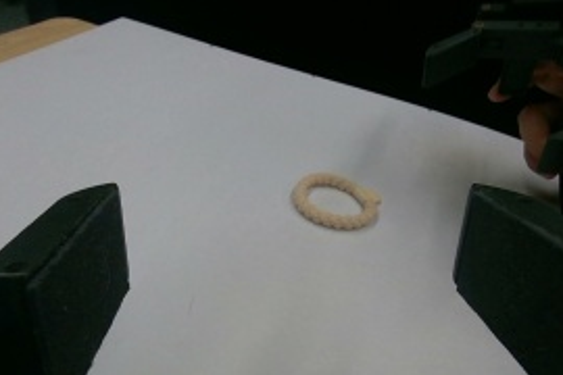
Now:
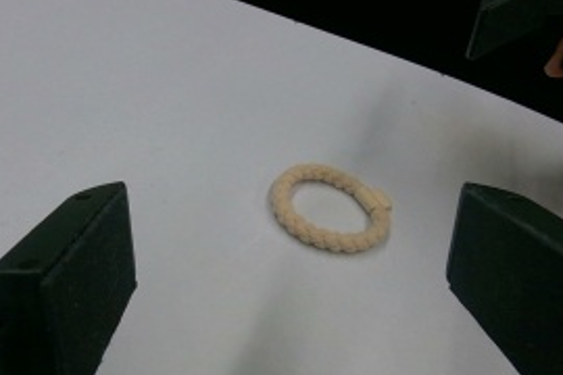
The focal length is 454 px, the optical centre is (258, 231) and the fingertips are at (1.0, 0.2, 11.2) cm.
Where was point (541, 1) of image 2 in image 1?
[470, 49]
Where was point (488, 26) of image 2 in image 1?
[434, 66]
